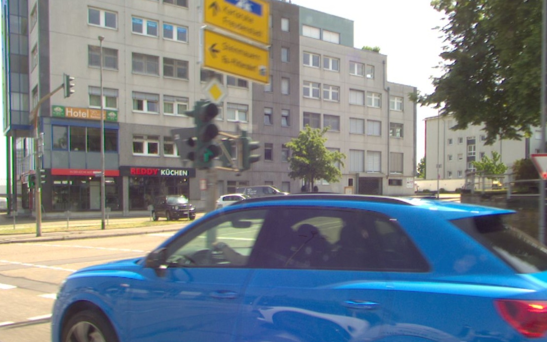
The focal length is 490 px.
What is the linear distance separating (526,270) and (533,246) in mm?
123

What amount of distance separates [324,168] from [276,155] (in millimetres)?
7746

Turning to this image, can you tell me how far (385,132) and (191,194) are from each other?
2505 cm

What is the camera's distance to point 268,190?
41.3 meters

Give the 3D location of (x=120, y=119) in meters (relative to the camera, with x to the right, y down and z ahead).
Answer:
(-12.30, -3.97, 40.14)

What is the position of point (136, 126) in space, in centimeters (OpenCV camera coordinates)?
(-1117, -347, 4081)

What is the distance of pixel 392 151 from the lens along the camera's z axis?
186ft

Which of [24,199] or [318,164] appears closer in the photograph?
[318,164]

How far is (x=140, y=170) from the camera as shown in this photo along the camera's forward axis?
40630 mm

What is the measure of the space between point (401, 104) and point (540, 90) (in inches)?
1699

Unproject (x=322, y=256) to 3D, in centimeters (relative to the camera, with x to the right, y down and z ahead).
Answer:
(36, 60, 348)

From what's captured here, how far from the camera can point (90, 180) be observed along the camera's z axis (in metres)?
40.3

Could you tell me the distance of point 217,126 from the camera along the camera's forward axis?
8.80 meters

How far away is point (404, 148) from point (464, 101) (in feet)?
121

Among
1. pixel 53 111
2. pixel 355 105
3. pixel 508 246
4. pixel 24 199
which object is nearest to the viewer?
pixel 508 246

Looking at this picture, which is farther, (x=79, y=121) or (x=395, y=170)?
(x=395, y=170)

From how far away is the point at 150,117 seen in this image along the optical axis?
41.4m

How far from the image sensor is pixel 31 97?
42.0 m

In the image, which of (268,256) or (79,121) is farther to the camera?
(79,121)

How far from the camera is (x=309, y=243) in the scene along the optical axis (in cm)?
306

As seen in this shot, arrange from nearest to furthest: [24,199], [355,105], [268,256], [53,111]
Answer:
[268,256], [53,111], [24,199], [355,105]

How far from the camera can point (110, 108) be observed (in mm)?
39890

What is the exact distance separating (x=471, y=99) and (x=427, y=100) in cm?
210
